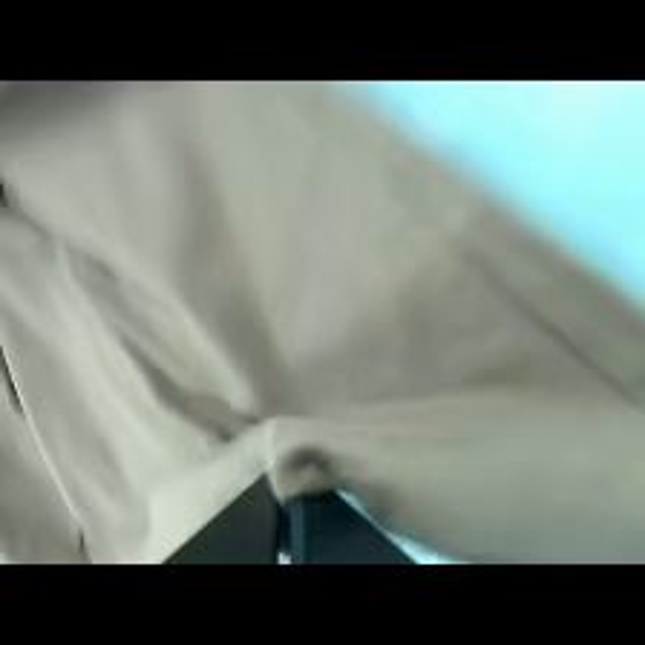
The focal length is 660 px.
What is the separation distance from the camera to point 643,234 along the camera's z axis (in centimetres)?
15.0

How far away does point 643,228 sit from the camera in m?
0.150
